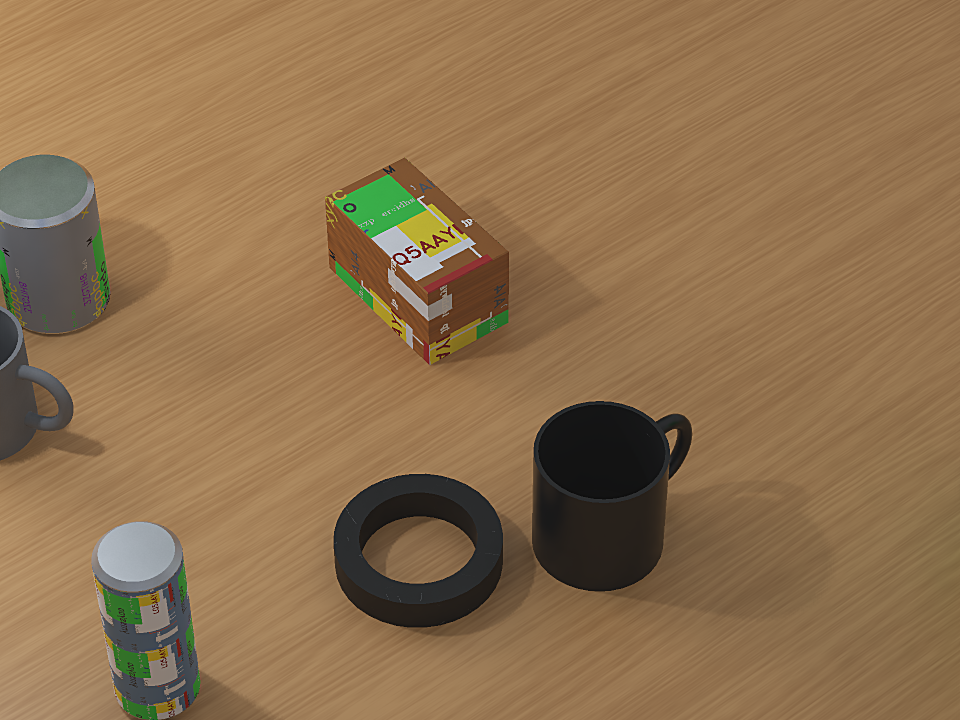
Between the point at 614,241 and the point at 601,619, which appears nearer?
the point at 601,619

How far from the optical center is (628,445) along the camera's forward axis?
1.641 m

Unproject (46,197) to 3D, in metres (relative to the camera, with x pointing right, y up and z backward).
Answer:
(-0.295, 0.110, -1.723)

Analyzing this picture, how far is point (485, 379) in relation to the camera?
1756mm

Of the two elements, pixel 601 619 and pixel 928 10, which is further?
pixel 928 10

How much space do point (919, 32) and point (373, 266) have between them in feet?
1.738

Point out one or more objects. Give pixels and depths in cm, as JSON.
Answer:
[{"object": "box", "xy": [418, 260], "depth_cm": 173.6}]

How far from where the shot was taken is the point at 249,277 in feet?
5.992

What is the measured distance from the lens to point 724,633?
1.602 metres

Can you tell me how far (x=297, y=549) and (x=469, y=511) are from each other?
0.115 metres

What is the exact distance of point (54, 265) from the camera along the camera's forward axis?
5.693ft

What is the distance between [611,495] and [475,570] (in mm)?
122

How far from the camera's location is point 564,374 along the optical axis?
5.770 ft

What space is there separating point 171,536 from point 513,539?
0.266 metres

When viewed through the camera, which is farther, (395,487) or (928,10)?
(928,10)

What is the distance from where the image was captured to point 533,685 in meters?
1.574

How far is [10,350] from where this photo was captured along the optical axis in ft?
5.629

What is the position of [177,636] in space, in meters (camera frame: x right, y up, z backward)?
(-0.180, -0.164, -1.506)
